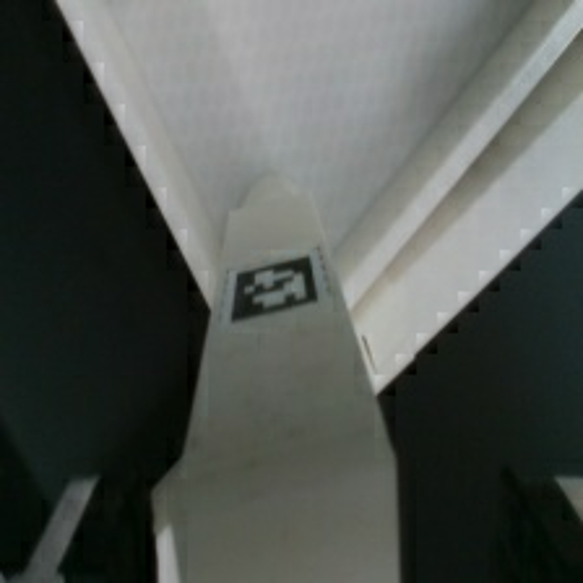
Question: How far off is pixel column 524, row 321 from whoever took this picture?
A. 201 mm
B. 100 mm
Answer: A

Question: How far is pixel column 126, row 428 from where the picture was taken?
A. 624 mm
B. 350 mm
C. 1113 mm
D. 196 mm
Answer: D

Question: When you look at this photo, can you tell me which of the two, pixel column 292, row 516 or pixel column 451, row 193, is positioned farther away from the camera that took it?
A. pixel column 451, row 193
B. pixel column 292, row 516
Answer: A

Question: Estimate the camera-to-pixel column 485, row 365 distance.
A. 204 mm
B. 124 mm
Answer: A

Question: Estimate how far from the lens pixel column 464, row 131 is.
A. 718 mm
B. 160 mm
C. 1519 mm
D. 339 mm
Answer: B

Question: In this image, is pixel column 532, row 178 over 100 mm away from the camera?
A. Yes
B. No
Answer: A

